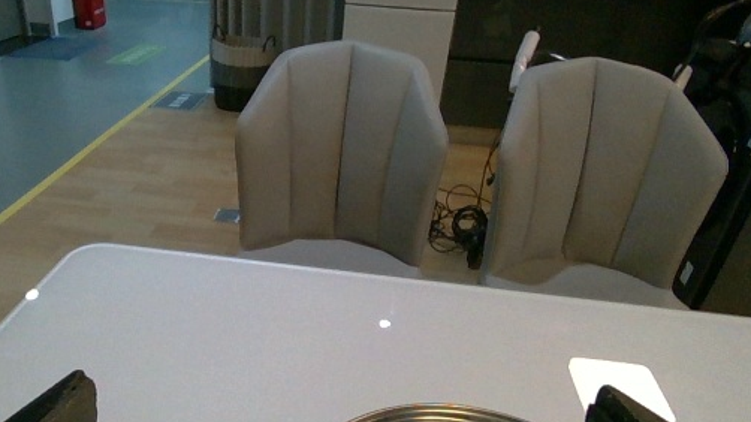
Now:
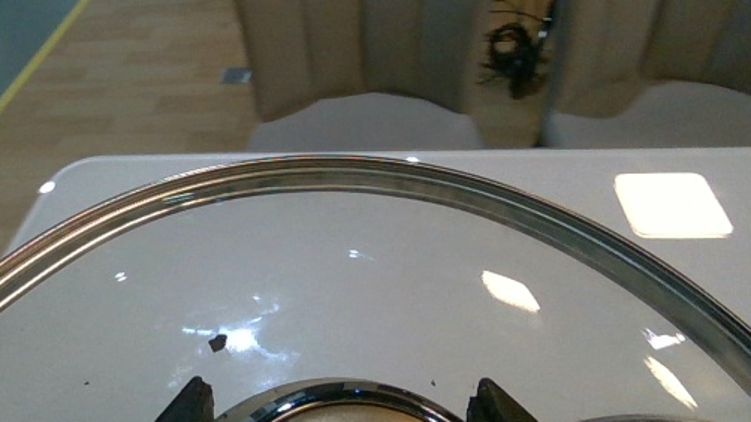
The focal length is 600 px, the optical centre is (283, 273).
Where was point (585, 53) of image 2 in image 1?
[514, 230]
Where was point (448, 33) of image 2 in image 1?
[405, 200]
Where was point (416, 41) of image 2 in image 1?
[380, 202]
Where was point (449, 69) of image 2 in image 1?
[404, 228]
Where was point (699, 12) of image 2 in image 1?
[604, 212]
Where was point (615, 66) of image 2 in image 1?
[540, 245]
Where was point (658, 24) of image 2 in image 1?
[574, 217]
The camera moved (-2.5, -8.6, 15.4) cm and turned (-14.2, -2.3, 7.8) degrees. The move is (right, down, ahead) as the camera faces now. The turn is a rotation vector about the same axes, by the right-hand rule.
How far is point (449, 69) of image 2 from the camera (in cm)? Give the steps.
Match in image 1: (404, 228)
Lens distortion: small
Without the rotation = (404, 228) rotated by (14.2, 2.3, -7.8) degrees = (418, 52)
Disparity in x = 418 - 449 = -31 px
Pixels from centre = 418 - 283 = 135 px
Depth = (focal length * move right - pixels from centre * move ahead) / disparity = (600 * (-2.5) - 135 * 15.4) / (-31) = (-1500 - 2079) / (-31) = -3579 / (-31) = 115.5 cm
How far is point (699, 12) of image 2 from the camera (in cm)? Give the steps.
Match in image 1: (604, 212)
Lens distortion: small
Without the rotation = (604, 212) rotated by (14.2, 2.3, -7.8) degrees = (636, 1)
Disparity in x = 636 - 699 = -63 px
Pixels from centre = 636 - 283 = 353 px
Depth = (focal length * move right - pixels from centre * move ahead) / disparity = (600 * (-2.5) - 353 * 15.4) / (-63) = (-1500 - 5436.2) / (-63) = -6936.2 / (-63) = 110.1 cm
